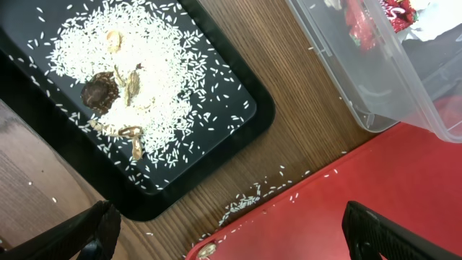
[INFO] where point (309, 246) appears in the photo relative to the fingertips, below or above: below
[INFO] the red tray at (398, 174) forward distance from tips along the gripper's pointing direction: 6.7 inches
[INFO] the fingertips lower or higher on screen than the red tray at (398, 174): lower
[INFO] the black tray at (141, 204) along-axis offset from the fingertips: 4.9 inches
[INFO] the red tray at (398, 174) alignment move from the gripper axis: right 8.4 inches; down 4.2 inches
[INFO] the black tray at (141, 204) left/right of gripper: left
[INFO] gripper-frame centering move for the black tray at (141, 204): left 3.9 inches; down 4.5 inches
